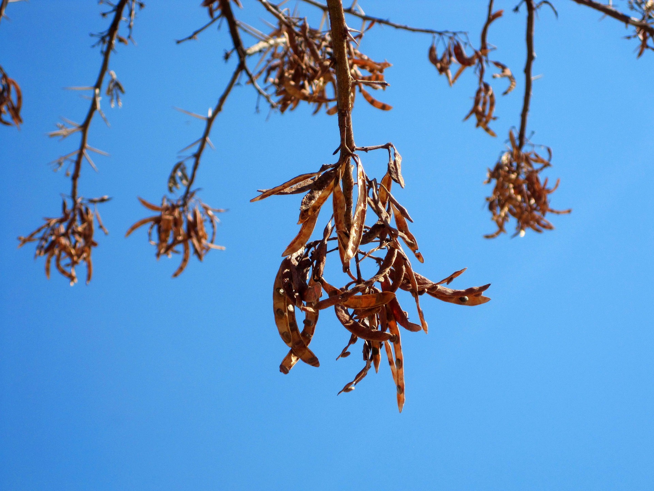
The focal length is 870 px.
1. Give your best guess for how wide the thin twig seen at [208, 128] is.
about 0.01 metres
